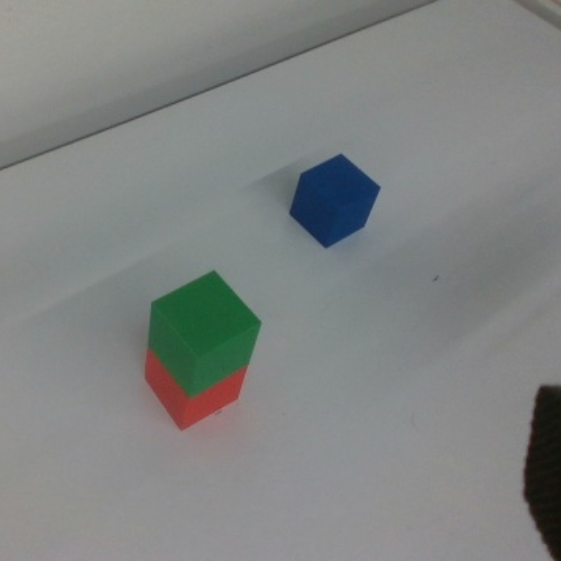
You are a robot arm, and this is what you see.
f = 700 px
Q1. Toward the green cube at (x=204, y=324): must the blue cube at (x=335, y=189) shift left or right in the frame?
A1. left

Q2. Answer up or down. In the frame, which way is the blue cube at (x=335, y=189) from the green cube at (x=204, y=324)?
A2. up

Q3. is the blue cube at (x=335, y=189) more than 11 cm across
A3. No.

